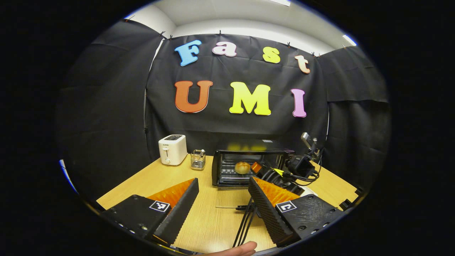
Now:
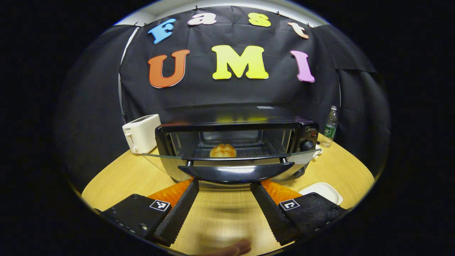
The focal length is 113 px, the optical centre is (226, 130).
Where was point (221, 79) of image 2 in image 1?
[235, 113]
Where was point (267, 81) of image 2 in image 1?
[269, 117]
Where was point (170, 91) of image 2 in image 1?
[193, 116]
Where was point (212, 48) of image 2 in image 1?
[231, 84]
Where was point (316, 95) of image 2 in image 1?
[306, 126]
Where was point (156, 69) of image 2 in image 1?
[182, 93]
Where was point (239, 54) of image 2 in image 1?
[251, 92]
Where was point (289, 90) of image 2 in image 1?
[285, 124]
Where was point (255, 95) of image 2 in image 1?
[259, 127]
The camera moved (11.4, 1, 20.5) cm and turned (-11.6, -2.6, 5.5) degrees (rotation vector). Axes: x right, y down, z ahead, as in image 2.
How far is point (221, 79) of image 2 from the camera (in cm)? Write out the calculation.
Same point in image 1: (235, 113)
Lens distortion: too large to triangulate
Depth ≈ 59.2 cm
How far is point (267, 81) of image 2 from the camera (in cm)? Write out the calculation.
Same point in image 1: (269, 117)
Lens distortion: too large to triangulate
Depth ≈ 59.7 cm
